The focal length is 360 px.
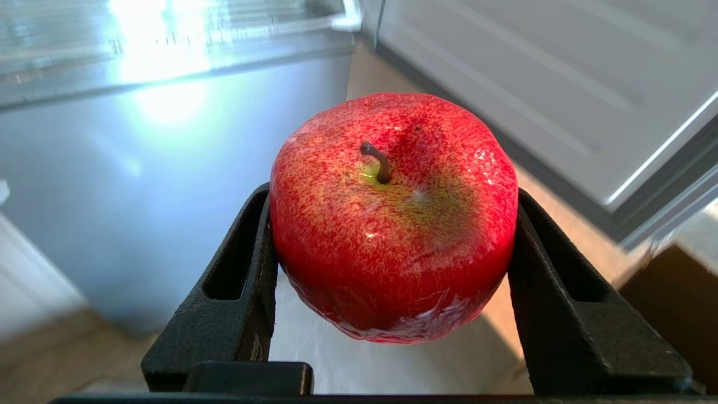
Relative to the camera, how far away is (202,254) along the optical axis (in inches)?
34.35

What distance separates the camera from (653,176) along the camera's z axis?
1.006 ft

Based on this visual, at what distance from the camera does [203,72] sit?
561 mm

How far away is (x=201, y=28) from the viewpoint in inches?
20.24

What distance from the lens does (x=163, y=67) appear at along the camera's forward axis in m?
0.523
